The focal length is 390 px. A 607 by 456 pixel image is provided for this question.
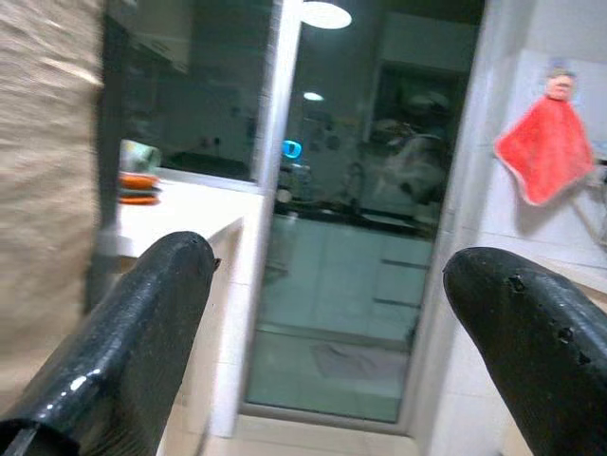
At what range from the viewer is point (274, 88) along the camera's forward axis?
3.414 ft

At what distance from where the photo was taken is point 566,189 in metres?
0.966

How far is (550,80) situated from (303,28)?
0.650 metres

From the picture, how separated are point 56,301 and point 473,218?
38.84 inches

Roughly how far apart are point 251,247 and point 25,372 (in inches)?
29.98

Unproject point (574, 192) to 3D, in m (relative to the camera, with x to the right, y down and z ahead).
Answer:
(0.704, -0.087, 0.965)

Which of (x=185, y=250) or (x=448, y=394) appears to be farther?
(x=448, y=394)

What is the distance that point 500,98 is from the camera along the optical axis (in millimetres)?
1006

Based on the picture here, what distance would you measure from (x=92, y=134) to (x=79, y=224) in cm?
9.2

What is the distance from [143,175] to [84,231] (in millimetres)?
507

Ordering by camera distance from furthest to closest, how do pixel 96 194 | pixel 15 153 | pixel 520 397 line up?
pixel 96 194
pixel 15 153
pixel 520 397

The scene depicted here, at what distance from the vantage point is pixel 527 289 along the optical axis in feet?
0.220

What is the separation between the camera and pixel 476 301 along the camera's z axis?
0.273 feet

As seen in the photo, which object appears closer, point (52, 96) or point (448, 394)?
point (52, 96)

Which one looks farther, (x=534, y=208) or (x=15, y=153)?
(x=534, y=208)

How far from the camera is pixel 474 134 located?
106.0 centimetres

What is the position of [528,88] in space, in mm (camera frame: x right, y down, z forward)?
(587, -346, 961)

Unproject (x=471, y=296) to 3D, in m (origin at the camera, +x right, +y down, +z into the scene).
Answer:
(0.039, 0.016, 0.085)

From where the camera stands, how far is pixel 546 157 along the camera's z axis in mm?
931

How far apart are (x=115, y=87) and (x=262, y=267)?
821 millimetres

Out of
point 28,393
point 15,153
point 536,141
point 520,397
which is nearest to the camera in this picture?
point 28,393

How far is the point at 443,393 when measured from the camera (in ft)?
3.596

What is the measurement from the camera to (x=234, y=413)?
3.790 ft
